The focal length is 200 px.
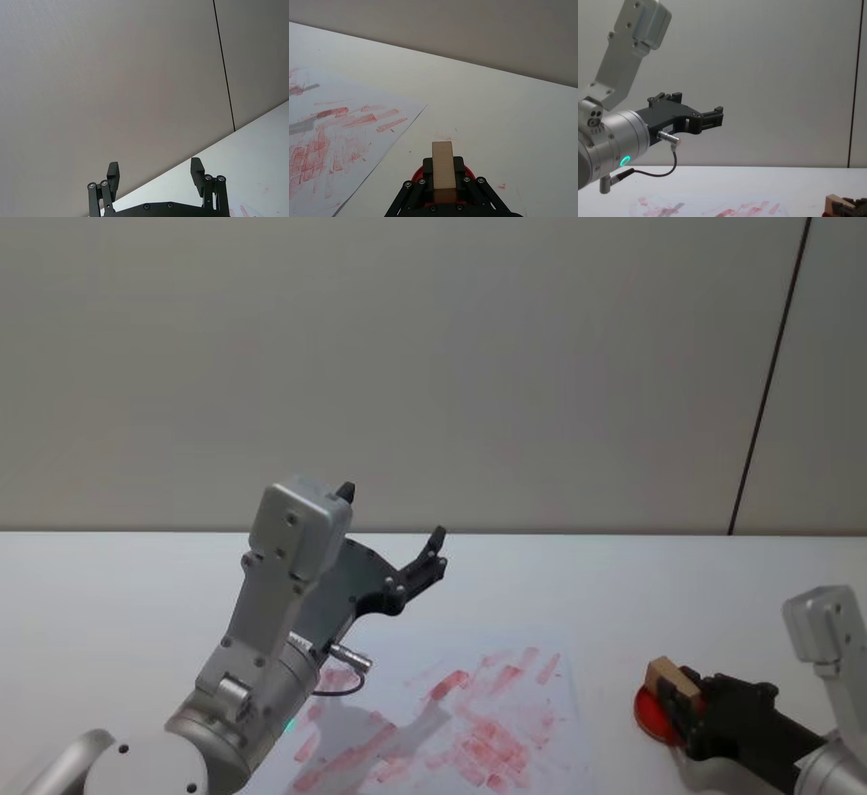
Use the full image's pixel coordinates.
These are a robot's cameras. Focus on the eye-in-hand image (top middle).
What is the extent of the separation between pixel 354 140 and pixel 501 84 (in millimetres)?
232

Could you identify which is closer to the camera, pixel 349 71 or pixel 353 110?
pixel 353 110

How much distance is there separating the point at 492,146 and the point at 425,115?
0.097m

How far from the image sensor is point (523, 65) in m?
0.349

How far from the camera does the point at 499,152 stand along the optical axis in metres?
0.222

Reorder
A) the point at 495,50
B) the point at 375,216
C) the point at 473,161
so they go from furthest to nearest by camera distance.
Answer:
the point at 495,50 → the point at 473,161 → the point at 375,216

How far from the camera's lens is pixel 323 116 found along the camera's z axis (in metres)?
0.272

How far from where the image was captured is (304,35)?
0.485m

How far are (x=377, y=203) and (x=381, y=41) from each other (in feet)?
1.228

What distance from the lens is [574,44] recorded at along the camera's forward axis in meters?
0.299

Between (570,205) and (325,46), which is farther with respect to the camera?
(325,46)

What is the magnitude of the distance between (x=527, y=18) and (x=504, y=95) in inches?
5.11

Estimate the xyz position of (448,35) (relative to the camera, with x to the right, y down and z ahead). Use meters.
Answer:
(0.029, -0.140, 0.380)

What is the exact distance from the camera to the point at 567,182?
19.3 cm

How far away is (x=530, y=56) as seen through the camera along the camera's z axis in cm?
33.5

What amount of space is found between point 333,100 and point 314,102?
0.026 metres

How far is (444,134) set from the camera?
0.803 feet

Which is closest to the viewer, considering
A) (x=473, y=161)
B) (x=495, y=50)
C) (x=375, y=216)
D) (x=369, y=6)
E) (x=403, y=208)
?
(x=403, y=208)

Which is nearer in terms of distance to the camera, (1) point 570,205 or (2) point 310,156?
(1) point 570,205

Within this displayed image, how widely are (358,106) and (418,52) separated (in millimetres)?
182

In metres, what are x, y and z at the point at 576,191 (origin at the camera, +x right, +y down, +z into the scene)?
(0.140, 0.081, 0.185)

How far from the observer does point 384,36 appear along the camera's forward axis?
44.8 centimetres

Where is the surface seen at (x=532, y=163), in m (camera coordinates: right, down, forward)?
(0.108, 0.061, 0.210)
